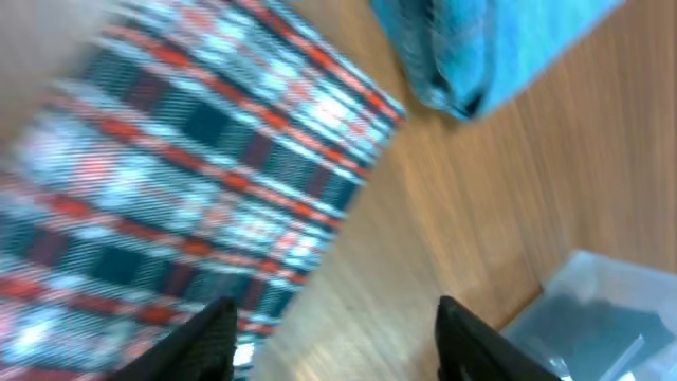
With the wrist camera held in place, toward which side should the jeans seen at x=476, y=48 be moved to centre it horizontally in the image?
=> left
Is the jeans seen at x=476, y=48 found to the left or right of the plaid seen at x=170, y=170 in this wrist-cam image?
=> right
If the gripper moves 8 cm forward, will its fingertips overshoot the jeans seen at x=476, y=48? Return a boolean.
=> False
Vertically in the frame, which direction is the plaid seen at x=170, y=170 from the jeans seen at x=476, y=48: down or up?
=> down
